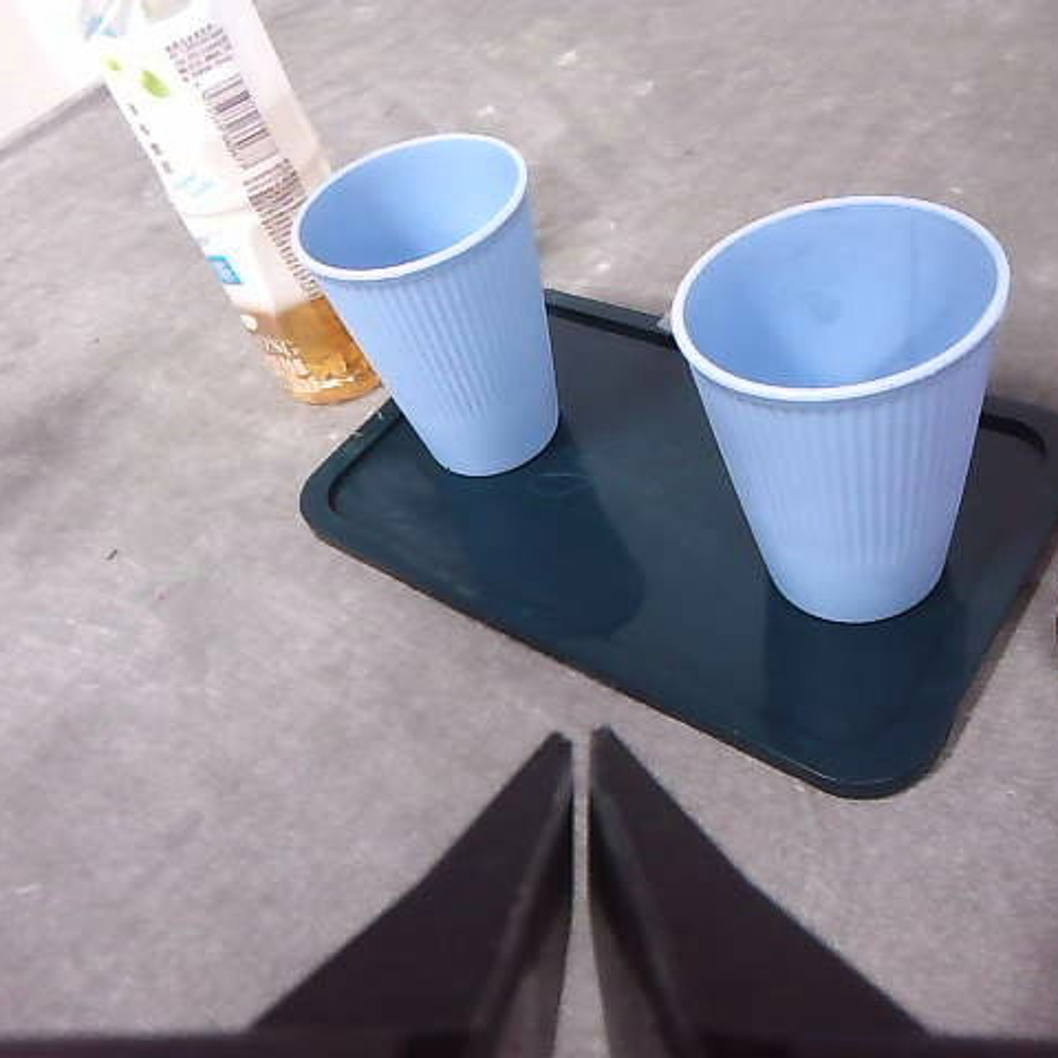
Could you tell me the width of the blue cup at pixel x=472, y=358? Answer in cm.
The real width of the blue cup at pixel x=472, y=358 is roughly 7 cm.
